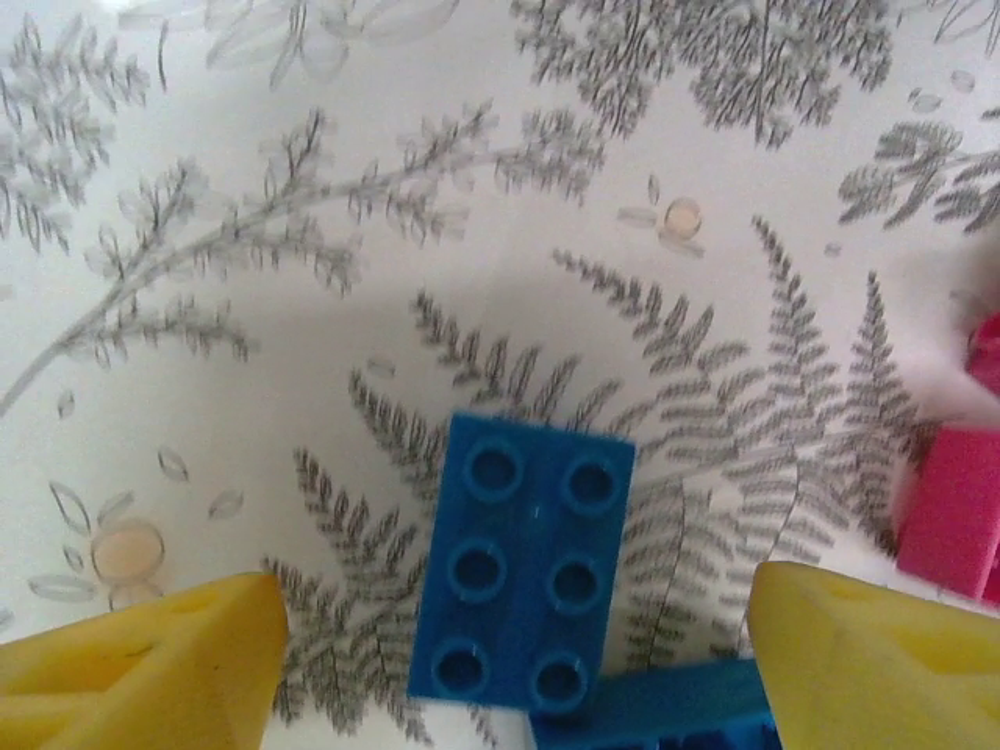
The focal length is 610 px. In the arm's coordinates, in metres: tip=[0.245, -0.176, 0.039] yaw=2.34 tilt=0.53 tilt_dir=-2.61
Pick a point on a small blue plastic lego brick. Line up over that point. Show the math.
Small blue plastic lego brick: at (524, 578)
Where the gripper would land: (512, 587)
Error right in the picture ≈ 0.001 m
Error up in the picture ≈ 0.001 m
Picture right, in the arm's axes = (cos(yaw), sin(yaw)) = (cos(2.34), sin(2.34)) = (-0.696, 0.718)
Picture up, in the arm's axes = (-sin(yaw), cos(yaw)) = (-0.718, -0.696)
Move = error right * picture right + error up * picture up = 0.001 * (-0.696, 0.718) + 0.001 * (-0.718, -0.696) = (-0.001, 0.000) m
Target = tip + move = (0.245, -0.176) + (-0.001, 0.000) = (0.244, -0.176) m
Distance to move = sqrt((-0.001)^2 + 0.000^2) = 0.001 m
Lined up to begin with (within 0.02 m)? 0.001 < 0.02, so yes
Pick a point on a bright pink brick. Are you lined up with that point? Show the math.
Bright pink brick: at (953, 508)
Where the gripper would land: (512, 587)
Error right in the picture ≈ 0.085 m
Error up in the picture ≈ 0.009 m
Picture right, in the arm's axes = (cos(yaw), sin(yaw)) = (cos(2.34), sin(2.34)) = (-0.696, 0.718)
Picture up, in the arm's axes = (-sin(yaw), cos(yaw)) = (-0.718, -0.696)
Move = error right * picture right + error up * picture up = 0.085 * (-0.696, 0.718) + 0.009 * (-0.718, -0.696) = (-0.066, 0.055) m
Target = tip + move = (0.245, -0.176) + (-0.066, 0.055) = (0.179, -0.121) m
Distance to move = sqrt((-0.066)^2 + 0.055^2) = 0.086 m
Lined up (within 0.02 m)? 0.086 >= 0.02, so no
